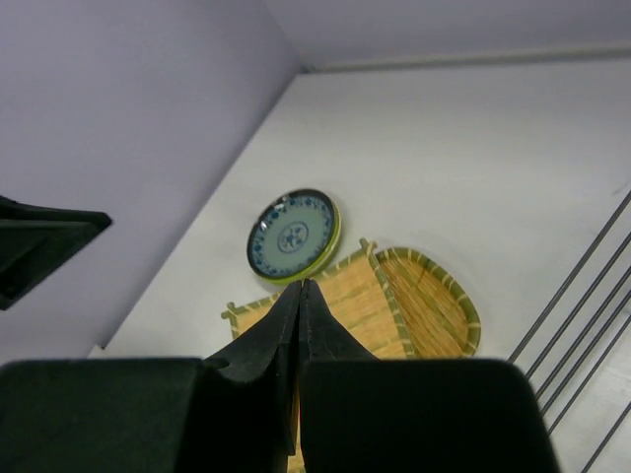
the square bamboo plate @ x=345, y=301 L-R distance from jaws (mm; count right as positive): 38
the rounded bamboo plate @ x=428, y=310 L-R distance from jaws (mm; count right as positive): 124
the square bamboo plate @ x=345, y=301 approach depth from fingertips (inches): 5.9
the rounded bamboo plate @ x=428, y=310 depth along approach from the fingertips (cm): 12.6
